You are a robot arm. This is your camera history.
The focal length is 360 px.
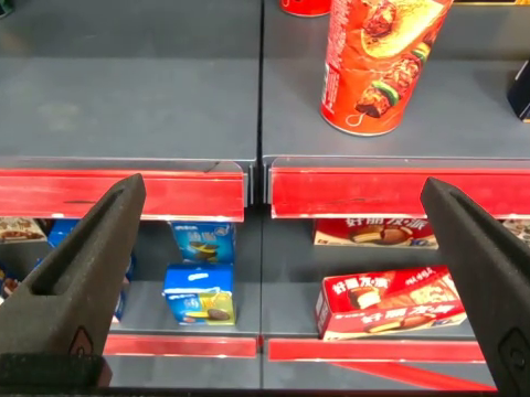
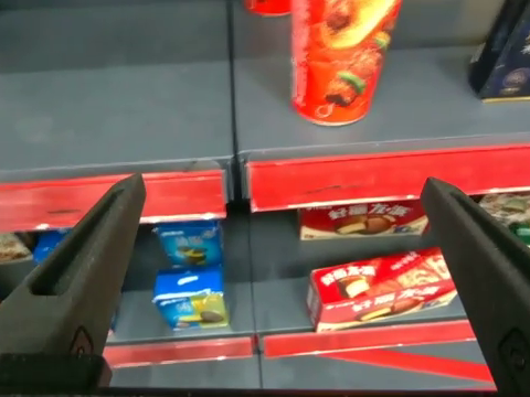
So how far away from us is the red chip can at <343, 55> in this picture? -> It's roughly 24.6 cm from the lens.
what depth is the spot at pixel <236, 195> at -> Depth: 28.8 cm.
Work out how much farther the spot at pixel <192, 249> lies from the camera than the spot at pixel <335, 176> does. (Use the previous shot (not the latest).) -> My estimate is 33.5 cm.
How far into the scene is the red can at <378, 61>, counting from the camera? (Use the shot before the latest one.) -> Approximately 23.4 cm.
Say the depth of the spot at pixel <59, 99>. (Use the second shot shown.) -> Depth: 32.9 cm.
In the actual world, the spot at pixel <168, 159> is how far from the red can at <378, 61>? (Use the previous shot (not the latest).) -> Around 16.2 cm, point to point.
